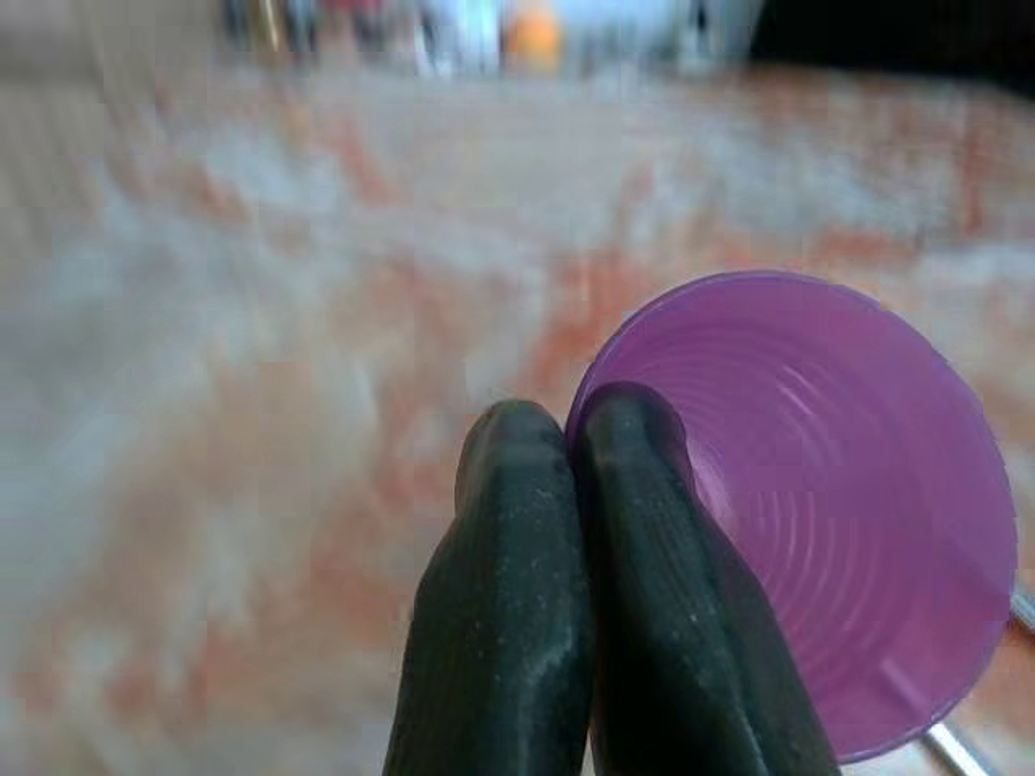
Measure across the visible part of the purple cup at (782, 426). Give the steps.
True size ≈ 7.6 cm
Edge pixels: (671, 293), (983, 668)
Size in the image = √((983 − 671)² + (668 − 293)²) = 488 px
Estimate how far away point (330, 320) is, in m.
0.301
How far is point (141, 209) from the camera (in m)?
0.361
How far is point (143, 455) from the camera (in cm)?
23.3
